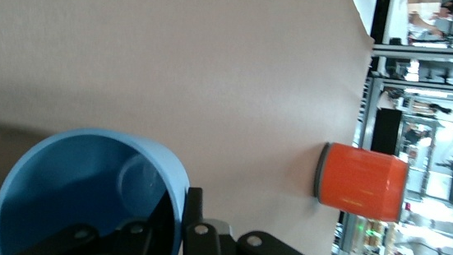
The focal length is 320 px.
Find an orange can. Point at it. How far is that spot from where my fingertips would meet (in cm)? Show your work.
Where the fingertips would meet: pixel (181, 218), depth ≈ 16.4 cm
Orange can: pixel (358, 181), depth ≈ 79.9 cm
Forward = object depth - fingertip depth = 79.9 - 16.4 = 63.5 cm
Right of the fingertips ≈ 40.7 cm
Down from the fingertips ≈ 14.8 cm
Straight-line distance = √(forward² + right² + down²) = √(63.5² + 40.7² + 14.8²) = 76.9 cm
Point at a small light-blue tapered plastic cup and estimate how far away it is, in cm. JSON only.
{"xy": [99, 178], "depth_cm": 19.0}
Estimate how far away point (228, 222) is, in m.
0.467
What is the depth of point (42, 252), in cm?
10.3
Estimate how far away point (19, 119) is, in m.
0.202
